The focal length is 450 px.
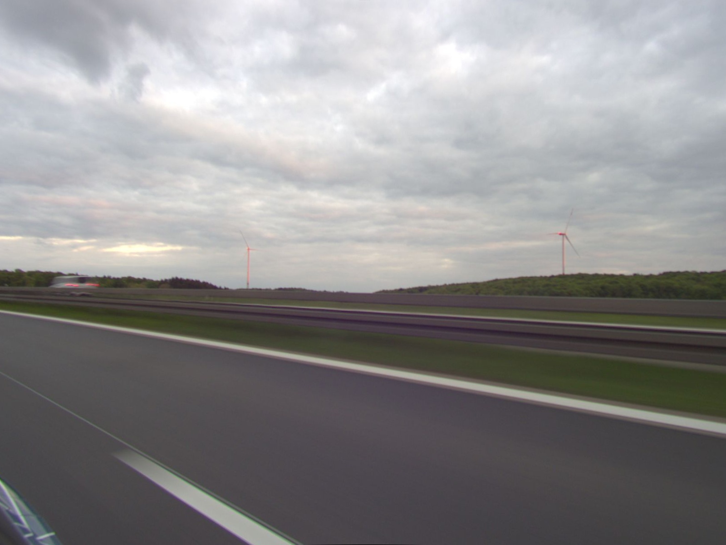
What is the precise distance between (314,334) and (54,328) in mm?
9469

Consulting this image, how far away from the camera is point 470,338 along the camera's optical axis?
7.03 metres

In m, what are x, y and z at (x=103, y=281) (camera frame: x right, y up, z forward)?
(-21.68, -0.68, 38.04)

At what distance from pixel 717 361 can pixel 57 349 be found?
1172cm

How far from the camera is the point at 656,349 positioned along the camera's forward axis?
17.6 feet

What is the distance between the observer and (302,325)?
378 inches

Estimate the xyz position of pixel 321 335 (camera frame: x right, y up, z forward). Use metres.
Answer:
(-0.92, -1.36, 10.06)

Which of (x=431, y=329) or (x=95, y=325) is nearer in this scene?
(x=431, y=329)

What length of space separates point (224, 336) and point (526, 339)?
24.3 ft

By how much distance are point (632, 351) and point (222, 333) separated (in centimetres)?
937

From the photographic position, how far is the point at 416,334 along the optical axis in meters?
7.70

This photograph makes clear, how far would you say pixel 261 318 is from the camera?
10.6 meters

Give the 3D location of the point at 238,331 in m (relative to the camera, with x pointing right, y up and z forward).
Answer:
(-3.21, -1.48, 11.72)

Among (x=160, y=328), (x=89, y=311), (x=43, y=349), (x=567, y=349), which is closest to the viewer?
(x=567, y=349)

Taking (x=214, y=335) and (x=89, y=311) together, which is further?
(x=89, y=311)

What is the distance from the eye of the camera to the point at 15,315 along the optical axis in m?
20.5

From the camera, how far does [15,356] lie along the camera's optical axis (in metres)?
8.90

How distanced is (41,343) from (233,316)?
4584mm

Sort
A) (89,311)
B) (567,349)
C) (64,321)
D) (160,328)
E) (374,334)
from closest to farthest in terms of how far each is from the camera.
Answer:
1. (567,349)
2. (374,334)
3. (160,328)
4. (64,321)
5. (89,311)

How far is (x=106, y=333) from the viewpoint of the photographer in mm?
12884

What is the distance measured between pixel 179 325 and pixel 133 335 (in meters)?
1.53

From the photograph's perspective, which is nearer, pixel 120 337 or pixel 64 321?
pixel 120 337

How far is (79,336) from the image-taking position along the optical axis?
40.0 feet
